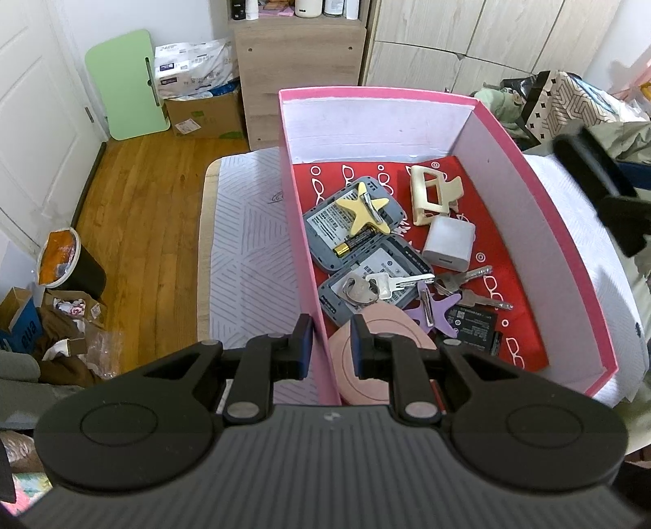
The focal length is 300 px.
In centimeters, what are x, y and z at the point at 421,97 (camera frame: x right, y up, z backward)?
(8.3, 14.1, -23.7)

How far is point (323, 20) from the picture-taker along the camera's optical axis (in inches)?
31.60

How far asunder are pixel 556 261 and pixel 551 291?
2.5 cm

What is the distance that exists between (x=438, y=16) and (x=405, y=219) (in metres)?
0.970

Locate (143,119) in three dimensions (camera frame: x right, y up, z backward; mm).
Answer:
(-943, 682, -1208)

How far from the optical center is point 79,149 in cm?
101.4

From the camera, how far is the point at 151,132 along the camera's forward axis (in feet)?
4.228

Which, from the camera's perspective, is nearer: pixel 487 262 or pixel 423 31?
pixel 487 262

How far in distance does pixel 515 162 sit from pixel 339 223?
169 millimetres

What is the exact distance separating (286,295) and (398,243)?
0.101 metres

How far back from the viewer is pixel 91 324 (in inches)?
30.16

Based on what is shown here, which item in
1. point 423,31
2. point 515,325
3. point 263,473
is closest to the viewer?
point 263,473

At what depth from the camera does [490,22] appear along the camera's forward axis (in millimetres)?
738

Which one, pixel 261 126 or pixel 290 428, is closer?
pixel 290 428

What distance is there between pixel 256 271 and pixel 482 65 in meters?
1.234

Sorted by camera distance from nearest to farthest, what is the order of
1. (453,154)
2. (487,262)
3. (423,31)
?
(487,262)
(453,154)
(423,31)

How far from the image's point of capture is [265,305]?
0.750 feet

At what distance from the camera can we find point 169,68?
34.43 inches

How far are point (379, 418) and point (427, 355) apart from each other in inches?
1.52

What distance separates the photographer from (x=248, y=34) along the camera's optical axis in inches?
30.87

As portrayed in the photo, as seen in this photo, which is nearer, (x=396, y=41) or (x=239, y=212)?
(x=239, y=212)

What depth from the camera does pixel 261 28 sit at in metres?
0.774

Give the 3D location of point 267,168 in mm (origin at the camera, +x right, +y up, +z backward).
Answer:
(-63, 86, -293)
